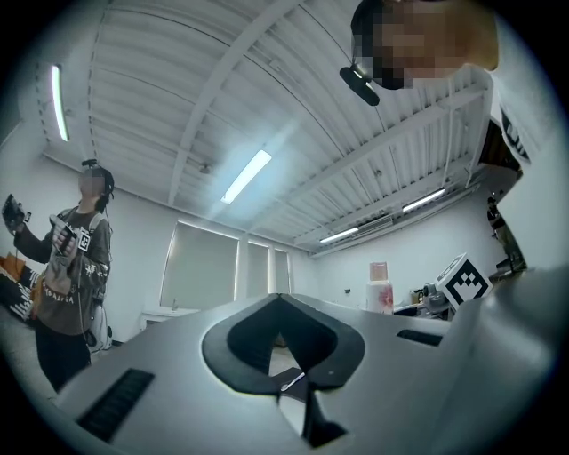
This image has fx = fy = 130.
How much further from the lens than the bottle @ column 380, row 289 is the point at column 312, row 178? Roughly is fine. Don't use digits.
Seven feet.
How much further from the lens than the point at column 290, row 135 is the point at column 257, row 203? Roughly is fine. Don't use digits.
Four feet.
How much further from the lens than the point at column 229, row 183 is the point at column 318, row 288? Roughly is fine. Don't use digits.
Nine feet.
How much further from the lens than the point at column 327, row 175 is the point at column 359, row 208? Roughly is fine. Don't use digits.
Four feet.
The point at column 229, row 183 is how far from the bottle @ column 380, row 289? Roughly is fine. Don't use digits.
Eight feet.
If you stretched a string from the point at column 290, row 135 straight to the point at column 257, row 203, how long would it be? Roughly is fine. Don't use digits.
Five feet.
